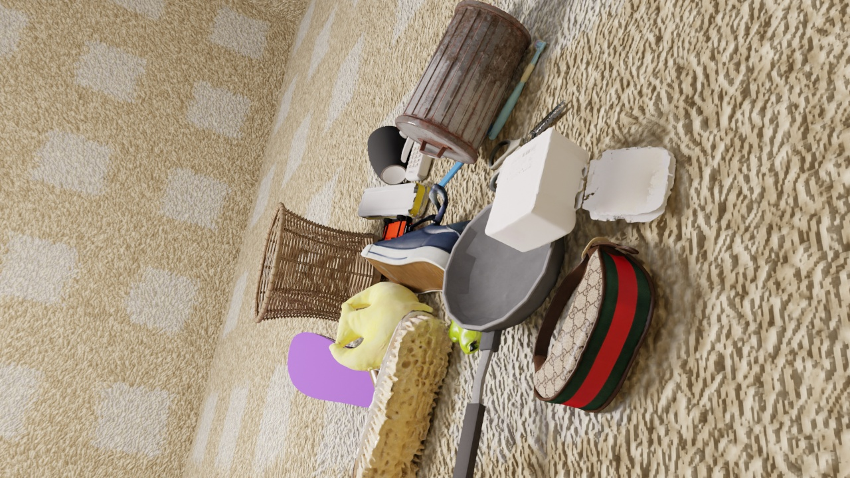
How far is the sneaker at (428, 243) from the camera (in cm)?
94.2
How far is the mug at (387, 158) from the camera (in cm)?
117.2
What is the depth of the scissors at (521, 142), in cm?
81.4
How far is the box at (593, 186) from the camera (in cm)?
61.2
